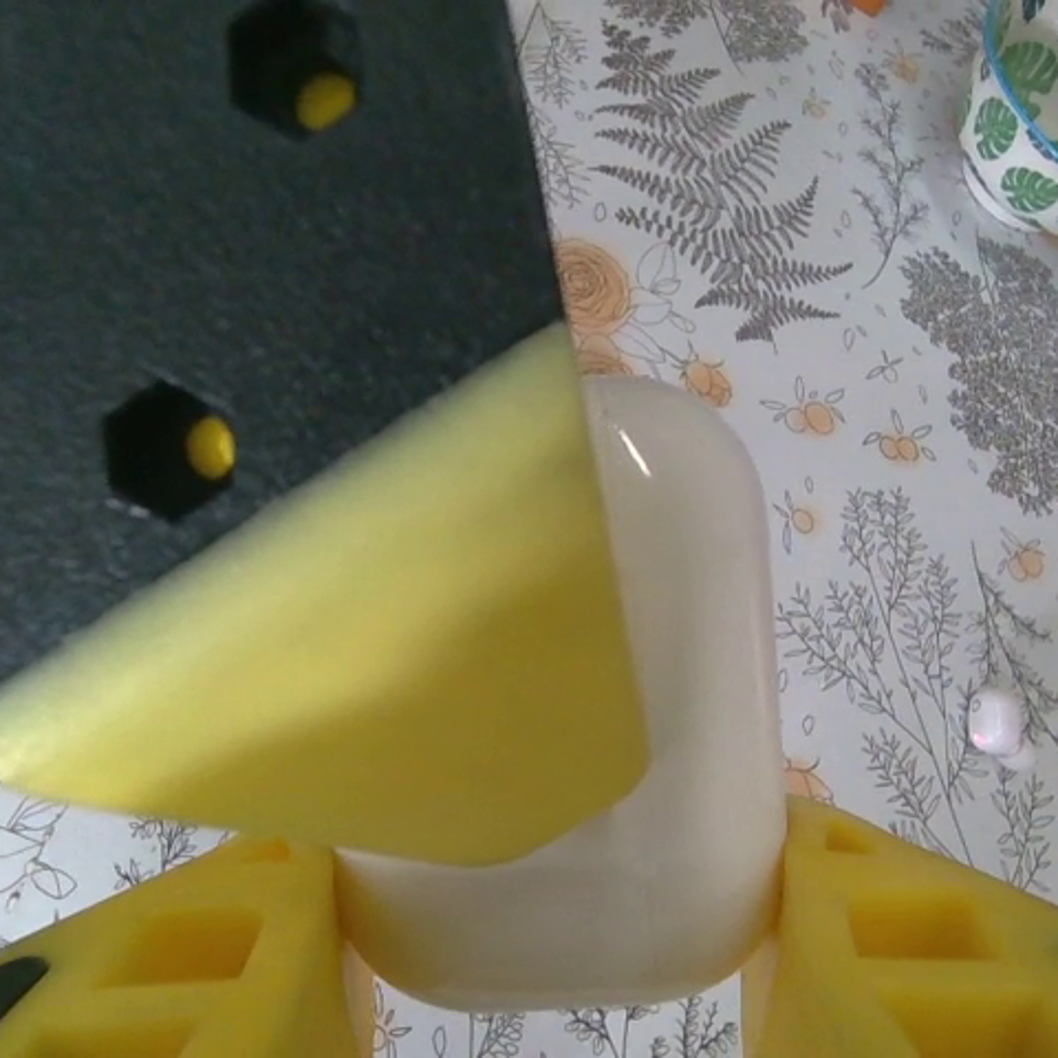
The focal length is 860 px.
The width across the white earbud at 999,715 works out to 0.017 m.
Measured along its longest side, the white earbud at 999,715 is about 0.025 m.
